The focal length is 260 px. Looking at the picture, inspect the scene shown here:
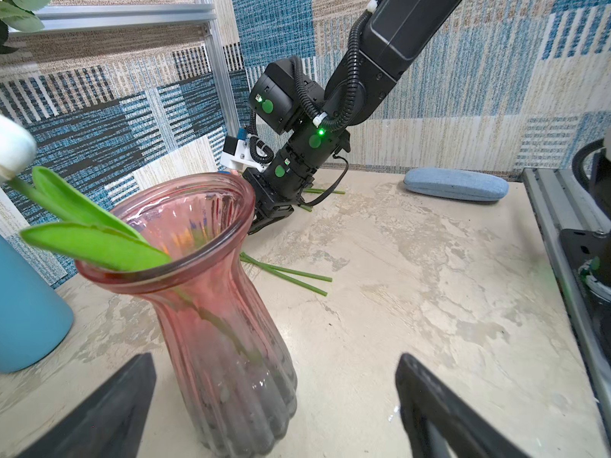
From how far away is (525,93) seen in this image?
0.516 meters

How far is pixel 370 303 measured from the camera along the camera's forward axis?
1.145 ft

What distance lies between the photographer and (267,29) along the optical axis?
619mm

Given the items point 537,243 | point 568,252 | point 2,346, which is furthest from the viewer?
point 537,243

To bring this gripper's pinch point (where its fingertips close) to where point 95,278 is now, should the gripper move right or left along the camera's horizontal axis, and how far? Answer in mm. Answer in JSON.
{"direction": "left", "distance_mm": 77}

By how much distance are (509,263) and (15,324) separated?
0.644m

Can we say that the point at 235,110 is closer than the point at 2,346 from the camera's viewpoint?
No

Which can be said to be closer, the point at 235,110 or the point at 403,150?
the point at 403,150

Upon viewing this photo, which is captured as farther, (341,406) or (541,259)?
(541,259)

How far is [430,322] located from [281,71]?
1.079 ft

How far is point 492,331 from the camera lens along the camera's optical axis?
311 mm

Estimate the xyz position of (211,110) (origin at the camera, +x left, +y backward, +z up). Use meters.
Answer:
(0.287, -0.738, 0.336)

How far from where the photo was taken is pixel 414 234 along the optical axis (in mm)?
451

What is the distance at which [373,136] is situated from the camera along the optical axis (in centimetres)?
66.4

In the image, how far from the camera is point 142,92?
1.796 ft

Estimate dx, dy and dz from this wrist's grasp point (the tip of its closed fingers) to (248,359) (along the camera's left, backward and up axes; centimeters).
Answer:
(2.8, -8.4, -3.7)

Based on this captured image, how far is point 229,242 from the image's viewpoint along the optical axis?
0.118 meters

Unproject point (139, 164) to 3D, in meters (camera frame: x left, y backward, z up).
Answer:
(0.402, -0.568, 0.145)

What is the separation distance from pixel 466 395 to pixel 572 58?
53.4 cm

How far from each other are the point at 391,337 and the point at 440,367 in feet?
0.163

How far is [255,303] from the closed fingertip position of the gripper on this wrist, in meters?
0.092

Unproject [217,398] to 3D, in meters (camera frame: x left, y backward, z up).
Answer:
(0.062, -0.175, -0.110)

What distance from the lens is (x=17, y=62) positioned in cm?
35.4

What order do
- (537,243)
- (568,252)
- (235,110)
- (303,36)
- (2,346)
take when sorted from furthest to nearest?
(235,110), (303,36), (537,243), (568,252), (2,346)

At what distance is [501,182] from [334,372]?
1.397 feet

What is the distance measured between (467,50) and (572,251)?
36.0cm

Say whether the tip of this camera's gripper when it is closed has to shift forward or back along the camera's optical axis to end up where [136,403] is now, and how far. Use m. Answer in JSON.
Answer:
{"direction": "back", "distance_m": 0.019}
